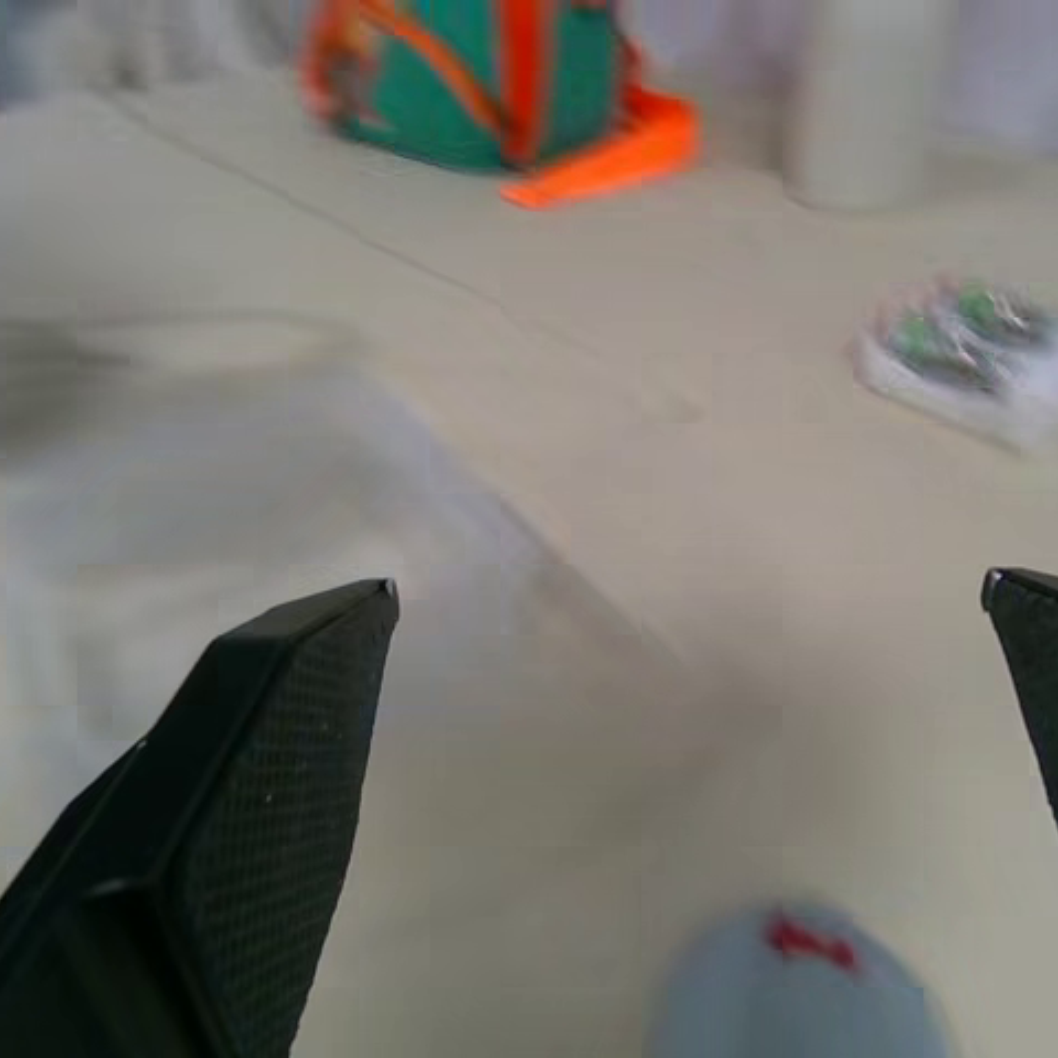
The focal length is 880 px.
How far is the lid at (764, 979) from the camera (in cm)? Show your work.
Physical size ≈ 4.6 cm
Opposite edges: (666, 979), (918, 979)
Size in pixels = 918 − 666 = 252 px
Distance from the camera = focal length × physical size ÷ size in pixels = 880 × 4.6 ÷ 252 = 16.1 cm
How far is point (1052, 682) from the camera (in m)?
0.088
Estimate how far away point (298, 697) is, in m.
0.075
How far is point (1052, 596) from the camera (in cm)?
9.0
